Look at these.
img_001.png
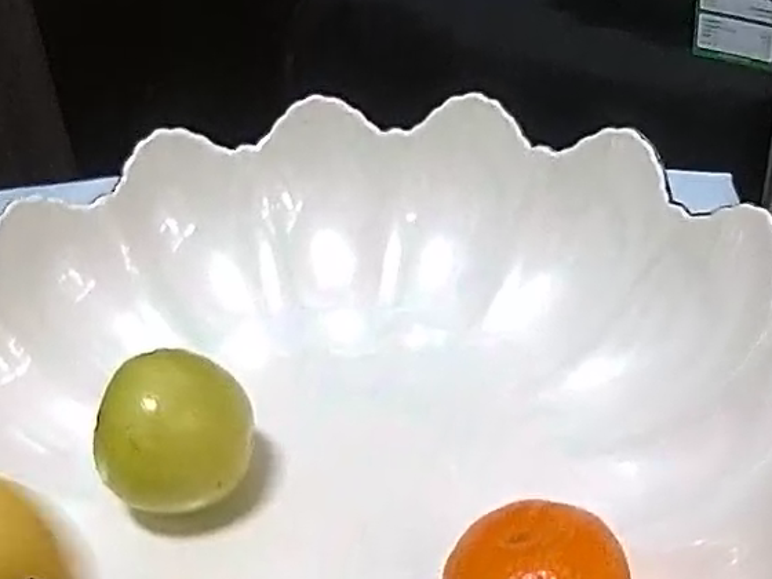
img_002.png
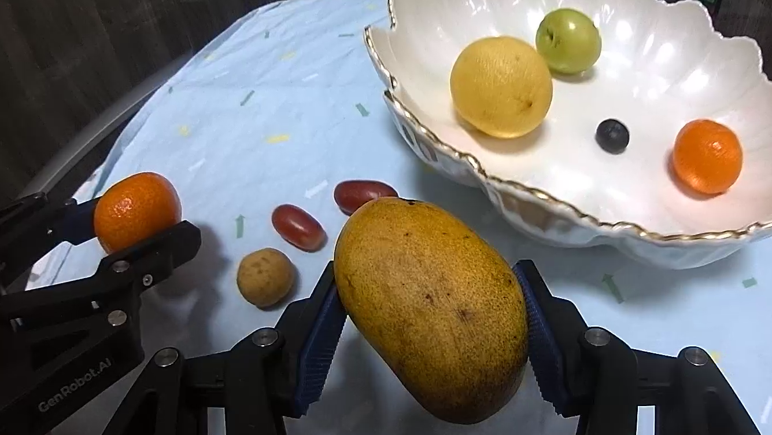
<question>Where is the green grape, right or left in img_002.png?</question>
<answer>right</answer>
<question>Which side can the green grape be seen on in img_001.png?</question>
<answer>left</answer>
